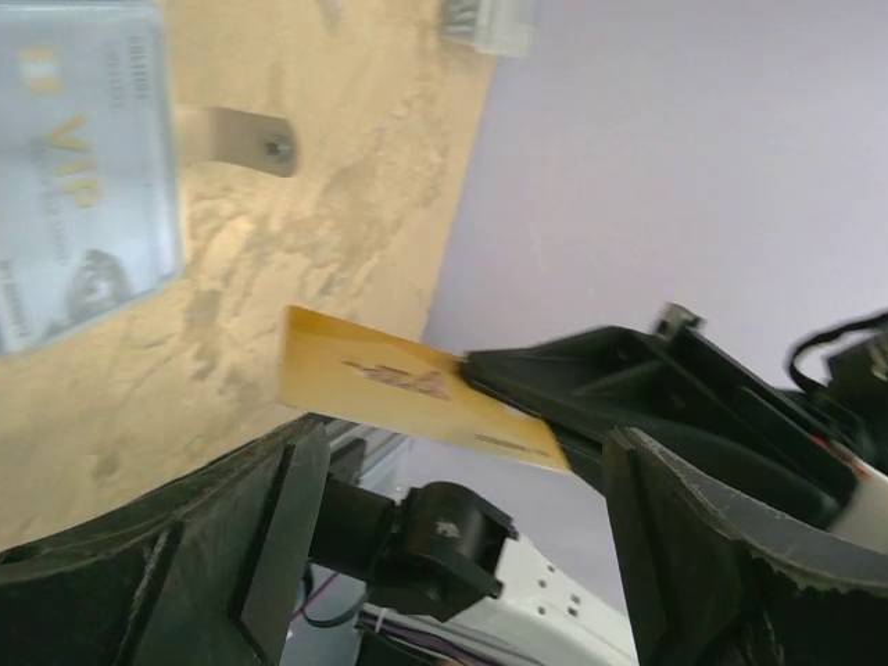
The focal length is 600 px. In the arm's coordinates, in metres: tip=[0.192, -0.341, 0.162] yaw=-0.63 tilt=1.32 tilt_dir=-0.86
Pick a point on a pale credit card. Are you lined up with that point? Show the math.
Pale credit card: pixel (42, 77)
Spot straight below the gripper: (316, 395)
Gap right in the image ≈ 0.051 m (measured in the arm's xy plane; from this camera angle, the point appears left of the landing spot)
Gap up in the image ≈ 0.039 m
Image right, in the arm's axes = (cos(yaw), sin(yaw)) = (cos(-0.63), sin(-0.63)) = (0.808, -0.589)
Image up, in the arm's axes = (-sin(yaw), cos(yaw)) = (0.589, 0.808)
Move = gap right × image right + gap up × image up = 0.051 × (0.808, -0.589) + 0.039 × (0.589, 0.808) = (0.064, 0.001) m
Target = tip + move = (0.192, -0.341) + (0.064, 0.001) = (0.256, -0.340) m
Distance to move = √(0.064² + 0.001²) = 0.064 m
Lined up (within 0.02 m)? 0.064 ≥ 0.02, so no
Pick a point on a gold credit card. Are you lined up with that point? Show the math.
Gold credit card: pixel (369, 378)
Spot straight below the gripper: (316, 395)
Gap right in the image ≈ 0.013 m
Gap up in the image ≈ -0.011 m (measured in the arm's xy plane; from this camera angle, the point appears above the landing spot)
Image right, in the arm's axes = (cos(yaw), sin(yaw)) = (cos(-0.63), sin(-0.63)) = (0.808, -0.589)
Image up, in the arm's axes = (-sin(yaw), cos(yaw)) = (0.589, 0.808)
Move = gap right × image right + gap up × image up = 0.013 × (0.808, -0.589) + (-0.011) × (0.589, 0.808) = (0.004, -0.017) m
Target = tip + move = (0.192, -0.341) + (0.004, -0.017) = (0.196, -0.358) m
Distance to move = √(0.004² + (-0.017)²) = 0.017 m
Lined up (within 0.02 m)? 0.017 < 0.02, so yes
